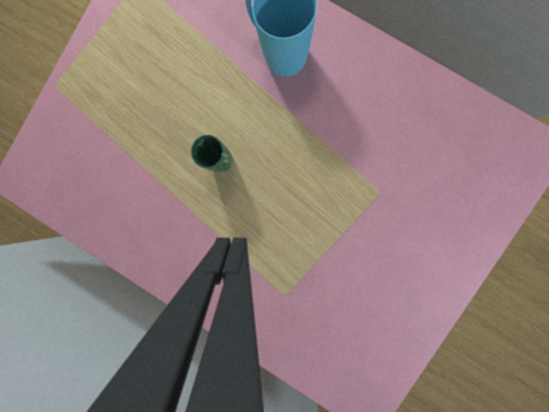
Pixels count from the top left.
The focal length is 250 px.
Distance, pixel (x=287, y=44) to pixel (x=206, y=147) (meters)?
0.225
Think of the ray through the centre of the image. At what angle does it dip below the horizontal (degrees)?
86
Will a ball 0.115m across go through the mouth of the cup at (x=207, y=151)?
No.
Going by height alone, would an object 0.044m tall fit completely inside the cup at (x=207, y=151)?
Yes.
